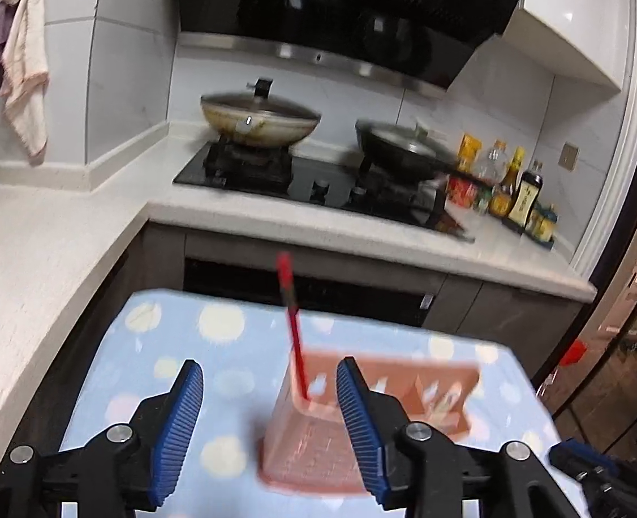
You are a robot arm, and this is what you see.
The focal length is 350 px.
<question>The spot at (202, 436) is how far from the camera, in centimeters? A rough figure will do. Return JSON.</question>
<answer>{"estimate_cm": 31}</answer>
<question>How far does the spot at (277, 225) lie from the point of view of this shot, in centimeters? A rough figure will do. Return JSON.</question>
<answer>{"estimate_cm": 66}</answer>
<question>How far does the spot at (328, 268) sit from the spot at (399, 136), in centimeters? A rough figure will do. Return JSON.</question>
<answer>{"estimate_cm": 43}</answer>
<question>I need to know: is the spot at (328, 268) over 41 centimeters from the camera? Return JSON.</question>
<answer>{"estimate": true}</answer>
